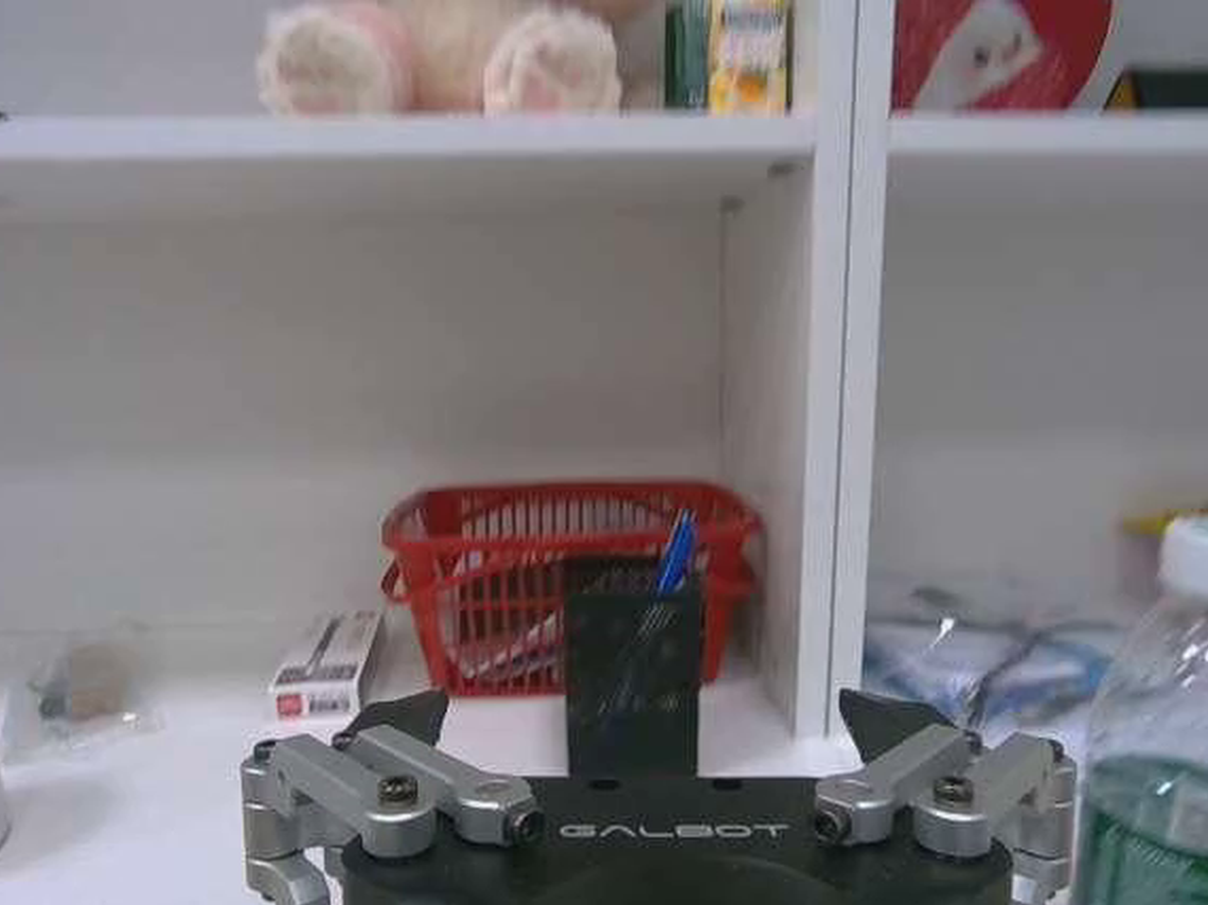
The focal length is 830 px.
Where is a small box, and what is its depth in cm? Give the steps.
Location: (325, 672)
Edge pixels: (280, 665), (374, 665)
Apparent span = 374 − 280 = 94 px
Physical span ≈ 6.4 cm
Depth = focal length × physical span / apparent span = 830 × 6.4 / 94 = 56.5 cm
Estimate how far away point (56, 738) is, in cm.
49.8
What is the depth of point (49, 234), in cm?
62.0
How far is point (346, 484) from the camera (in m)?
0.68
